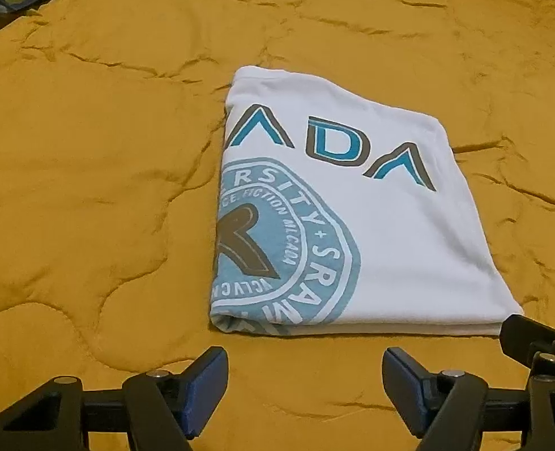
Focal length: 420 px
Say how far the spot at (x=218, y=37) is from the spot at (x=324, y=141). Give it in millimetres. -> 339 mm
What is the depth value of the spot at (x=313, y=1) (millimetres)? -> 815 mm
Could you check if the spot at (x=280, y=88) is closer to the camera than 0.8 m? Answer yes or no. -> yes
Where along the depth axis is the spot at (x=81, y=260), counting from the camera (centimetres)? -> 37.0 cm
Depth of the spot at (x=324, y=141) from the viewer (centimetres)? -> 44.9 cm
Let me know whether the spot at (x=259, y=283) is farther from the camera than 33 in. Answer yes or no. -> no
